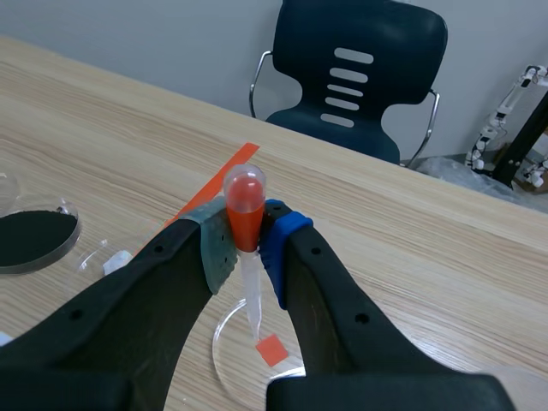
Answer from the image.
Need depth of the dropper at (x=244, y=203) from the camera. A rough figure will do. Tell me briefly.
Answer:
The distance from the camera to the dropper at (x=244, y=203) is 10cm.
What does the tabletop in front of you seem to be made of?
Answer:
It seems to be made of light-coloured wood or a wood-grain laminate.
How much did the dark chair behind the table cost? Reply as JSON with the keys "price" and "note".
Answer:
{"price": null, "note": "The photo doesn't show what the chair cost, so I can't tell."}
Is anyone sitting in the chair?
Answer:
No, it's empty.
